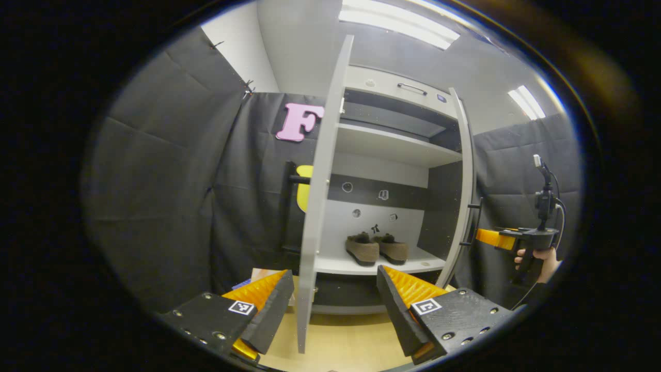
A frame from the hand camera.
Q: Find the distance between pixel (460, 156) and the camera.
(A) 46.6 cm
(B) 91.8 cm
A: (A) 46.6 cm
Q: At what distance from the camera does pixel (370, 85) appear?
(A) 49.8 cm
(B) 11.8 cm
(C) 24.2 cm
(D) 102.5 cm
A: (A) 49.8 cm
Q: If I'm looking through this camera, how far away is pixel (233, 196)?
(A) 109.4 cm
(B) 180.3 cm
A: (A) 109.4 cm
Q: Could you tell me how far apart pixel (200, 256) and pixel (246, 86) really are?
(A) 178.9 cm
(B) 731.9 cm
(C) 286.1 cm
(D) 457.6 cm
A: (A) 178.9 cm
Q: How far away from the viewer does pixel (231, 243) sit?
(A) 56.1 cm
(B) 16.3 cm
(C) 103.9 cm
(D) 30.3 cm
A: (C) 103.9 cm
